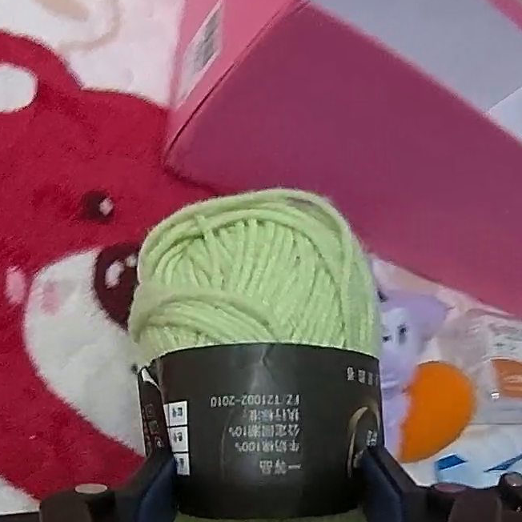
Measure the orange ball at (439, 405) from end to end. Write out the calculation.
Real size ≈ 5.0 cm
Endpoints: (429, 458), (448, 363)
Size in the image = √((448 - 429)² + (458 - 363)²) = 97 px
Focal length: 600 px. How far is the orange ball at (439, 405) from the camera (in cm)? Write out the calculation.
Distance = focal length × real size / size in the image = 600 × 5.0 / 97 = 30.9 cm
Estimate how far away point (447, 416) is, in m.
0.288
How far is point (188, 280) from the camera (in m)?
0.159
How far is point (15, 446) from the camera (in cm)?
18.9
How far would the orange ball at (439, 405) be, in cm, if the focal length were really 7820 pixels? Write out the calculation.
Distance = focal length × real size / size in the image = 7820 × 5.0 / 97 = 403.1 cm
